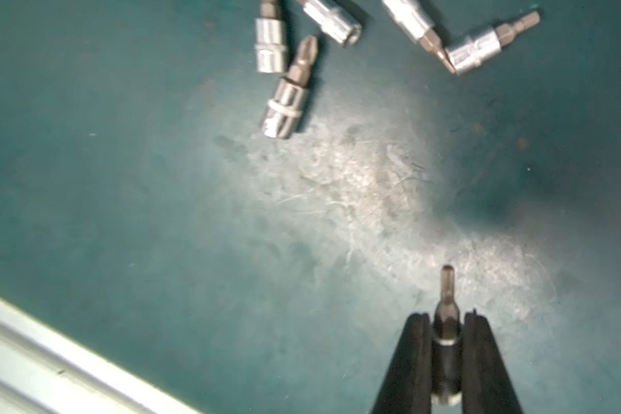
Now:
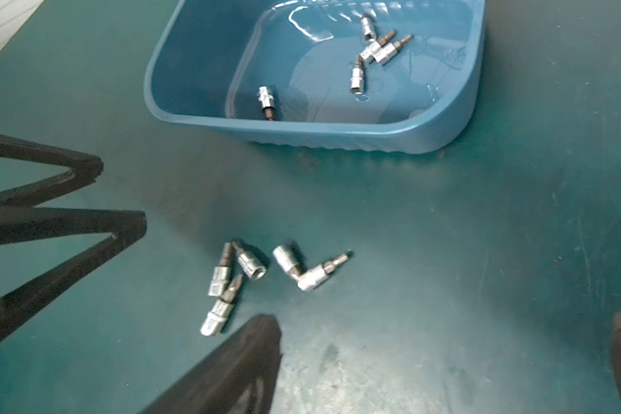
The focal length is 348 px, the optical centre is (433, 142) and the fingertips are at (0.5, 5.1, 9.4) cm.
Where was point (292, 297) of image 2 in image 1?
[425, 81]
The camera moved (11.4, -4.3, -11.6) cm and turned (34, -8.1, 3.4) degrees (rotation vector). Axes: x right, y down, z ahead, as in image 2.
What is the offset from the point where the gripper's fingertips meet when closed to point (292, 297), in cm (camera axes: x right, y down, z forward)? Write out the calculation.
Same point in image 1: (425, 81)
Lens distortion: small
Without the rotation = (425, 81) rotated by (-34, 8.1, -3.4) degrees = (480, 297)
Disparity in x = 480 - 292 = 188 px
Pixels from centre = 480 - 433 = 47 px
Depth = (focal length × move right - pixels from centre × move ahead) / disparity = (348 × 11.4 - 47 × (-11.6)) / 188 = (3967.2 - (-545.2)) / 188 = 4512.4 / 188 = 24.0 cm
Right of the camera ≈ -9.8 cm
Down from the camera ≈ 10.0 cm
From the fingertips = (right, down, depth) - fingertips = (-9.8, 10.0, 24.0) - (0.5, 5.1, 9.4) = (-10.3, 4.9, 14.6) cm
Between the fingers? no
